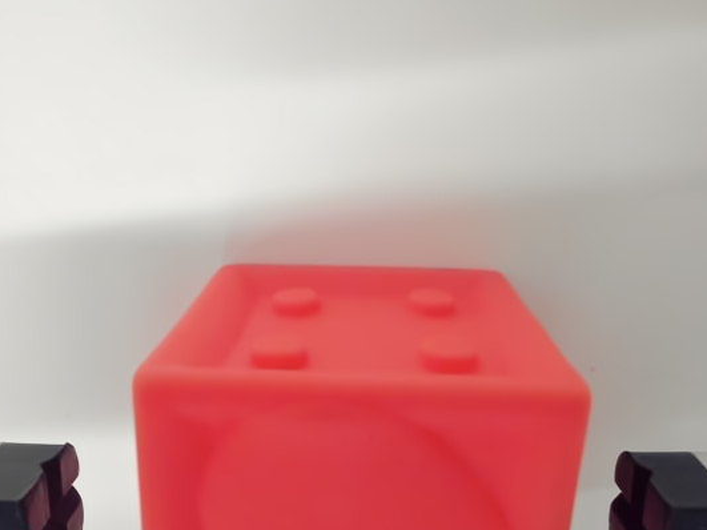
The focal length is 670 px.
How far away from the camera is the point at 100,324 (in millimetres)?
132

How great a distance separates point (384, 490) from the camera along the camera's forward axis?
8.2 cm

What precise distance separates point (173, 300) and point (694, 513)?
9.4 centimetres

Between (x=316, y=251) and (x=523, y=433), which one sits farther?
(x=316, y=251)

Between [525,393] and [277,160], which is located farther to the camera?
[277,160]

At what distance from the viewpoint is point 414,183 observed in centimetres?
12.4

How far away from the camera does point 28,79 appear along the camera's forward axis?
12.0cm

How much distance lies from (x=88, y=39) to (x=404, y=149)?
0.189 feet

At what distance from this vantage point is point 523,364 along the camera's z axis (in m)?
0.09

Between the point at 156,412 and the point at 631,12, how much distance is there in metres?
0.10

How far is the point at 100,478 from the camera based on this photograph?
0.462 feet

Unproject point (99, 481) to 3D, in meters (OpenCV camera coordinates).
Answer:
(-0.053, 0.045, 0.141)

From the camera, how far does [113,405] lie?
13.7 cm

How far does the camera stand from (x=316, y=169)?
0.405 ft

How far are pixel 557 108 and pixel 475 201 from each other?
21 millimetres

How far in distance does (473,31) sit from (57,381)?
0.10 m

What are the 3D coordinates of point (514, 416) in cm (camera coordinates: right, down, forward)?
(1.9, 1.8, 7.9)

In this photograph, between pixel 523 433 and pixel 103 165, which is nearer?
pixel 523 433

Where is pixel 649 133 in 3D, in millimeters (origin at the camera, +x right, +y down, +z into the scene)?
(52, -23, 120)

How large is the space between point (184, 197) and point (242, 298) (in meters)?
0.03

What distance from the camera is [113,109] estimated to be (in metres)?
0.12
